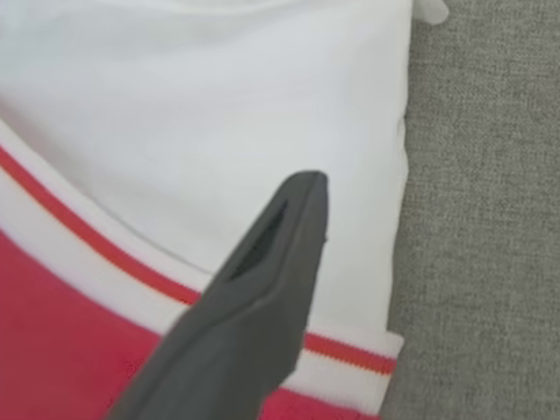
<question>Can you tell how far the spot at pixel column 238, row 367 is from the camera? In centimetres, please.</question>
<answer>about 8.1 centimetres</answer>
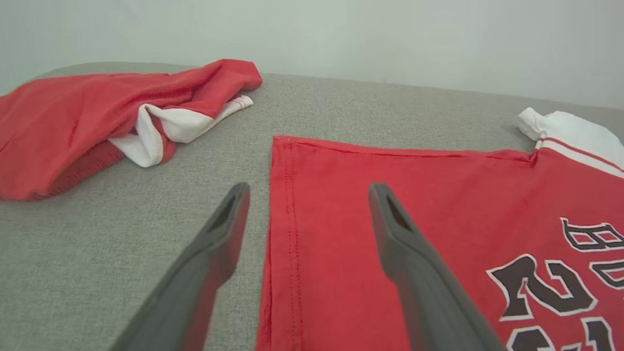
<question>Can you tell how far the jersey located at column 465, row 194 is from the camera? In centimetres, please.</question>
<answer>about 24.3 centimetres</answer>
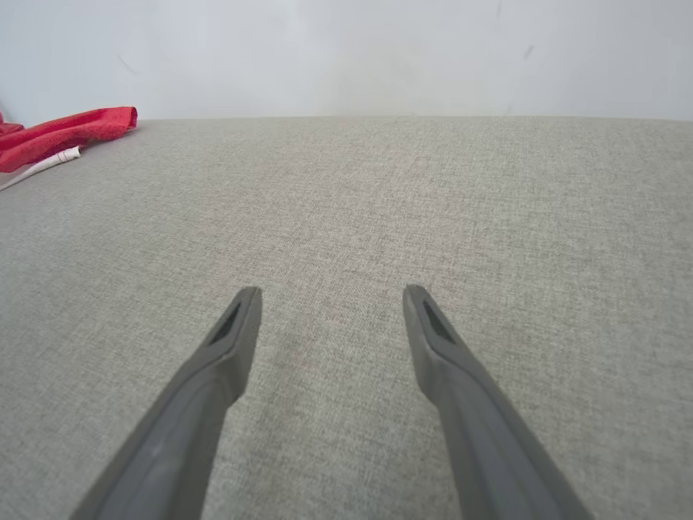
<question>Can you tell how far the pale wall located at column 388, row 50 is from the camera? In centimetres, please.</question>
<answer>about 38.5 centimetres</answer>
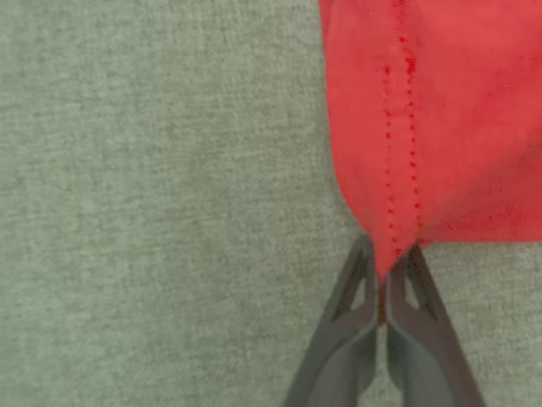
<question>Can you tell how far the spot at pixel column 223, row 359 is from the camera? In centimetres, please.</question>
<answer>about 10.3 centimetres</answer>
